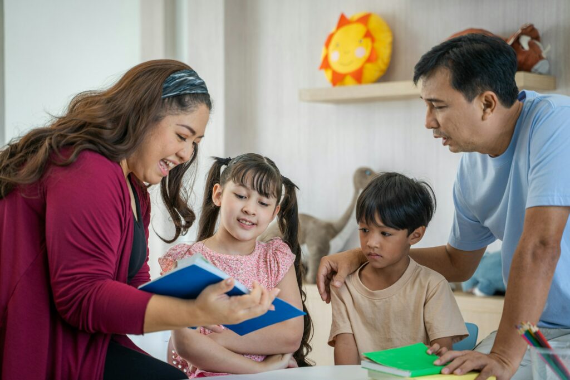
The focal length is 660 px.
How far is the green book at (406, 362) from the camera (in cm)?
123.1
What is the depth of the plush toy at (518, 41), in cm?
261.7
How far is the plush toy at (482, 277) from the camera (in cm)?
268.9
